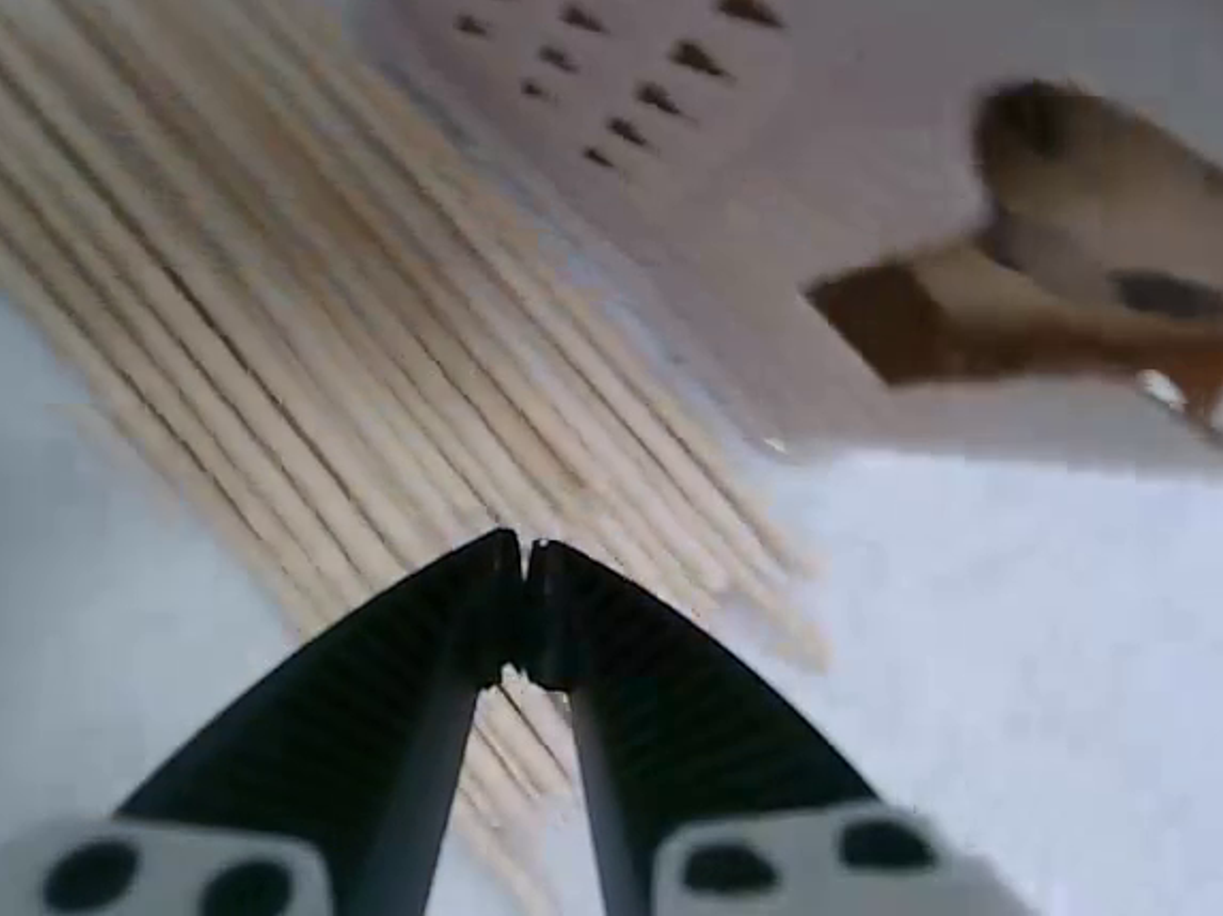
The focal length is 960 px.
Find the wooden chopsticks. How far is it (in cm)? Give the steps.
Position in the image: (280, 255)
Endpoints: (173, 475), (490, 188)
Size in the image = √((490 − 173)² + (475 − 188)²) = 428 px
Actual size ≈ 8.3 cm
Distance = focal length × actual size ÷ size in the image = 960 × 8.3 ÷ 428 = 18.6 cm
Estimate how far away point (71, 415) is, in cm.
17.9
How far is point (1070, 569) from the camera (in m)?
0.234
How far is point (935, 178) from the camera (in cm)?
11.0
